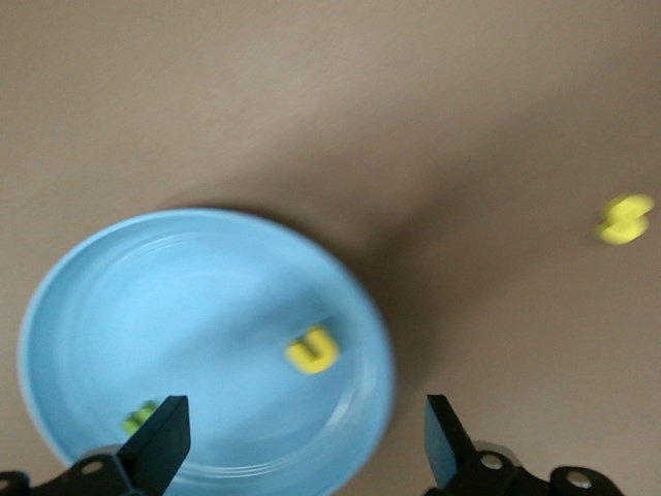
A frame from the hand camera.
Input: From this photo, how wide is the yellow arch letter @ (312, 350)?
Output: 2.8 cm
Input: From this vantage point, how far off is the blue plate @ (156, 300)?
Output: 22.5 cm
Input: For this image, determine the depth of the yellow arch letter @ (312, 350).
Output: 22.8 cm
